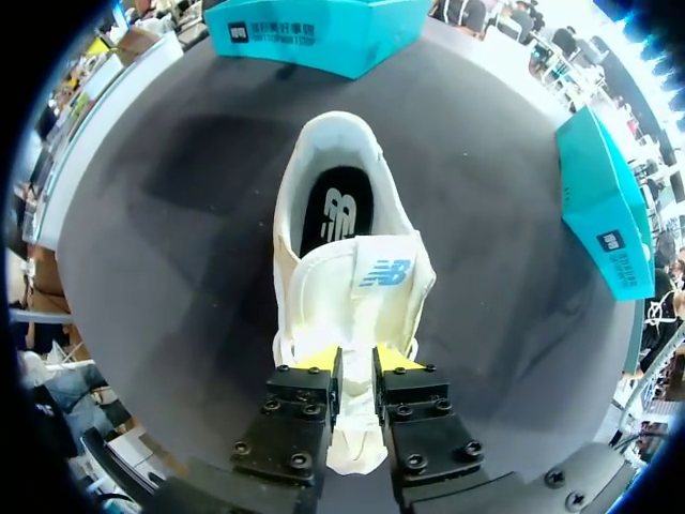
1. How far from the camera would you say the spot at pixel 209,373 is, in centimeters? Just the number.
18.4
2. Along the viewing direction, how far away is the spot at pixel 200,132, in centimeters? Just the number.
22.7
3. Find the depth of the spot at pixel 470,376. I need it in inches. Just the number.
8.3
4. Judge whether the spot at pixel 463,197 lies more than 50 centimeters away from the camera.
No.
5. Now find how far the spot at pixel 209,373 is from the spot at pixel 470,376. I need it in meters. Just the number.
0.291
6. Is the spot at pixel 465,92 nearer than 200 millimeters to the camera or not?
No.
